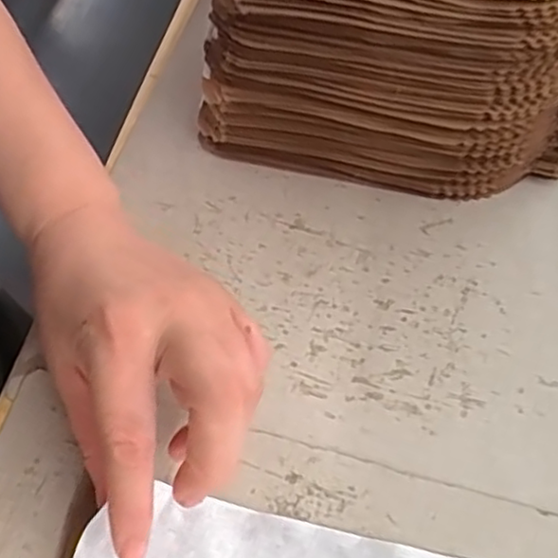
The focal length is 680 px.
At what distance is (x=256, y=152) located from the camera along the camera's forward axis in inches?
15.72

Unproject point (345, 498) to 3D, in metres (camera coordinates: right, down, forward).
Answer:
(0.027, 0.096, 0.302)

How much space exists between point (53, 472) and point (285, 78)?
0.744 feet

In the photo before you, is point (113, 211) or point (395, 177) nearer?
point (113, 211)

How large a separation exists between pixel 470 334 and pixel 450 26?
0.153m

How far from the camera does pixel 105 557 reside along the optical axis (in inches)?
10.15

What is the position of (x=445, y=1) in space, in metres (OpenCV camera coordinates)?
(0.076, -0.132, 0.337)

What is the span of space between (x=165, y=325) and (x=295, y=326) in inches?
4.37

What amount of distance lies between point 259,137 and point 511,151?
0.458 ft

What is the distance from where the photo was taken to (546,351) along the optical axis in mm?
365

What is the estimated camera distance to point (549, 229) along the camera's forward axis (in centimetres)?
41.6

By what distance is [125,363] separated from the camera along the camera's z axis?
24.0cm

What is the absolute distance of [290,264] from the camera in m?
0.368

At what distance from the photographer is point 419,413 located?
334 mm

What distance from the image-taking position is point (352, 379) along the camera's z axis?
33.7 centimetres

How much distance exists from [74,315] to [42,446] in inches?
2.75

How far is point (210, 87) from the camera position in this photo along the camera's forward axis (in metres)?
0.373

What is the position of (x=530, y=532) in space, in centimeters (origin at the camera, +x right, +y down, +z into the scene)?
(10.5, 10.9, 30.9)

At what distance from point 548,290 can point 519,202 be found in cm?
6.5
